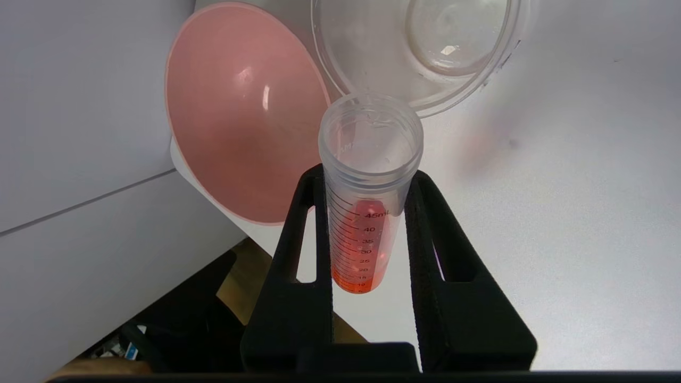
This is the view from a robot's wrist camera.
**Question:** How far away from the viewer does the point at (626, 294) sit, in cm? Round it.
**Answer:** 22 centimetres.

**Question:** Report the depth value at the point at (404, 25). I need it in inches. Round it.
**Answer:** 9 inches.

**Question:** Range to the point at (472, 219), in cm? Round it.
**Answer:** 26 centimetres.

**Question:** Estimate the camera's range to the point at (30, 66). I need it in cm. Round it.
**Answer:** 23 centimetres.

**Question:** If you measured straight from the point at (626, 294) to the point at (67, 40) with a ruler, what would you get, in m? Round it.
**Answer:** 0.42 metres.

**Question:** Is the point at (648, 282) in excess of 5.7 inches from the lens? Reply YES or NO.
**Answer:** YES.

